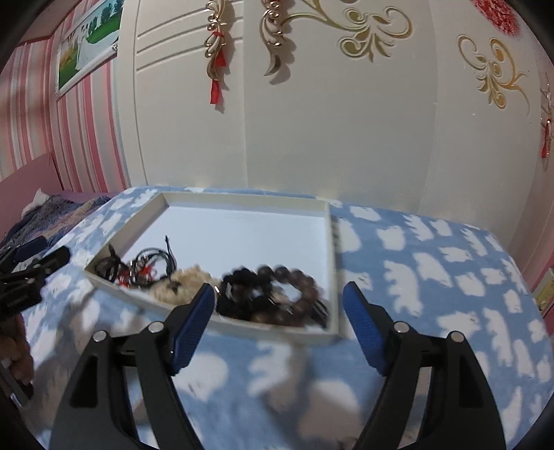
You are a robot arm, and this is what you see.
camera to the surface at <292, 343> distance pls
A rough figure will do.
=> 7 inches
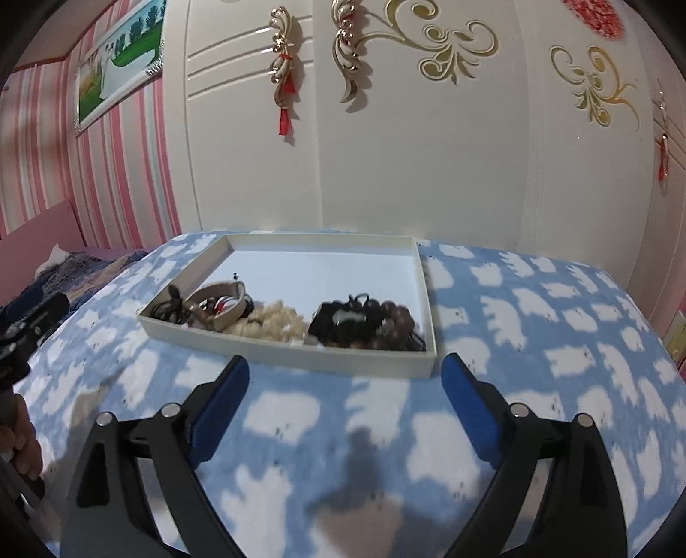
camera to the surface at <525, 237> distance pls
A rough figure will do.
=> 17 inches
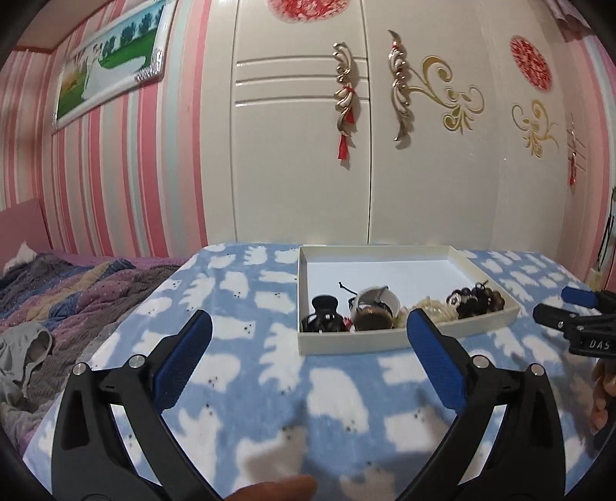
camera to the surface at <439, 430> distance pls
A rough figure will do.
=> 5 inches
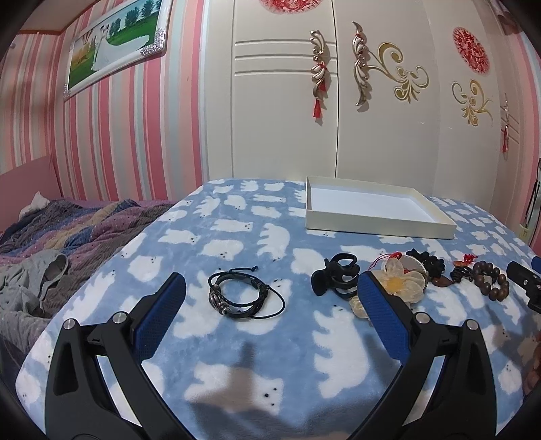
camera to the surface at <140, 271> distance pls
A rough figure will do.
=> 9 inches
